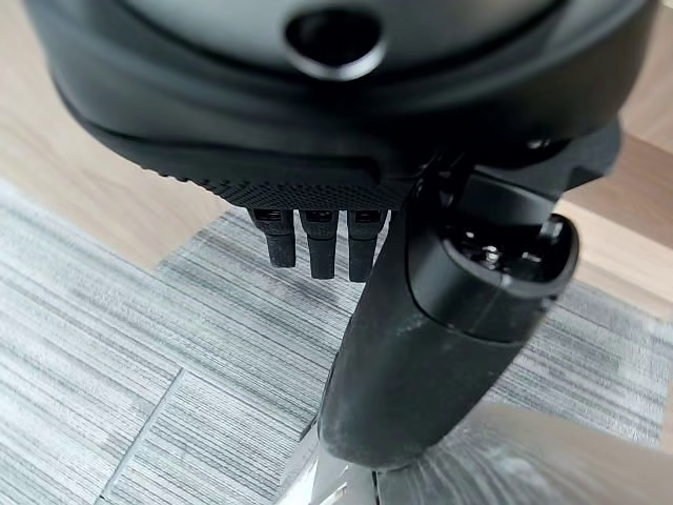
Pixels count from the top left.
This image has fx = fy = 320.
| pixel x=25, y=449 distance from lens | 48.9 centimetres |
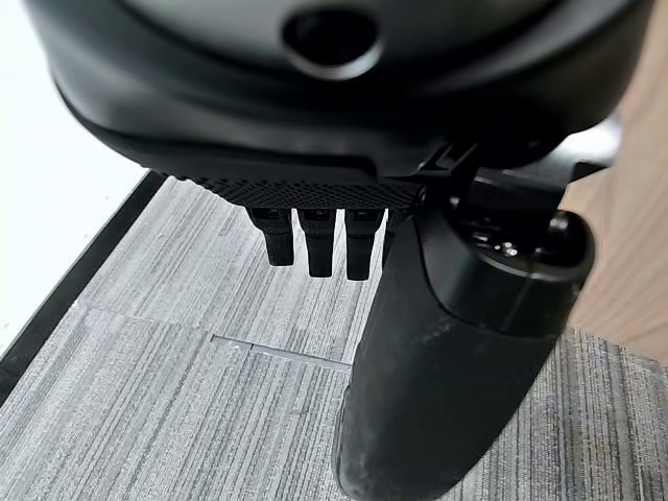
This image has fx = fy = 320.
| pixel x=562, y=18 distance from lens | 4.0 centimetres |
